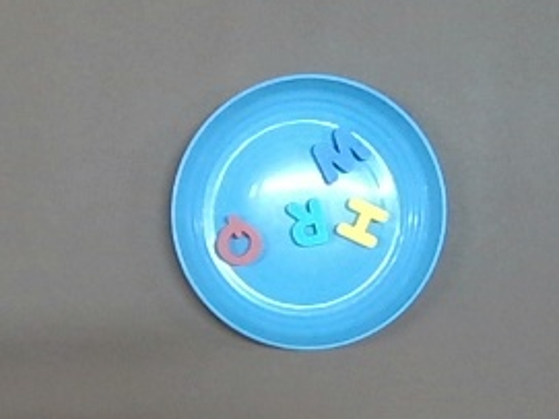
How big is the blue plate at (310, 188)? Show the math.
Physical size ≈ 19.5 cm
Opposite edges: (308, 75), (308, 347)
Apparent size = 347 − 75 = 272 px
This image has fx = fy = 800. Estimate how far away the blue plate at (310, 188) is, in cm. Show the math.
Distance = focal length × physical size / apparent size = 800 × 19.5 / 272 = 57.4 cm
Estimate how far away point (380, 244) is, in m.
0.586
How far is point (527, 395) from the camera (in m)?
0.602
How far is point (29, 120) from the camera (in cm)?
59.1
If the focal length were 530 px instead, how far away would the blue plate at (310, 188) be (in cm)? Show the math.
Distance = focal length × physical size / apparent size = 530 × 19.5 / 272 = 38.0 cm
